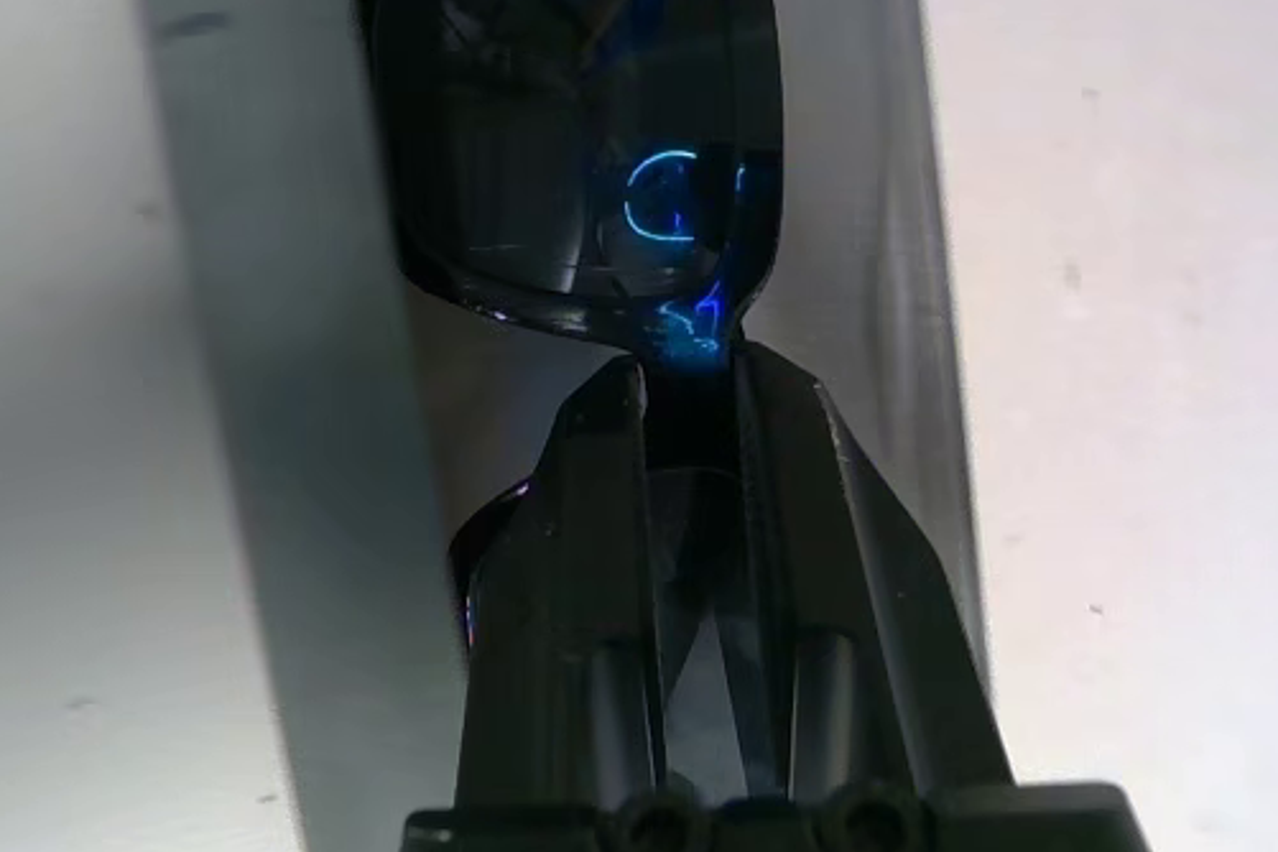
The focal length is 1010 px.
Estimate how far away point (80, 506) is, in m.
0.122
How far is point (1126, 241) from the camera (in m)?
0.212
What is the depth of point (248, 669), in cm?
13.3
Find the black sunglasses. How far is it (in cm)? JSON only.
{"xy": [582, 110], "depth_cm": 12.2}
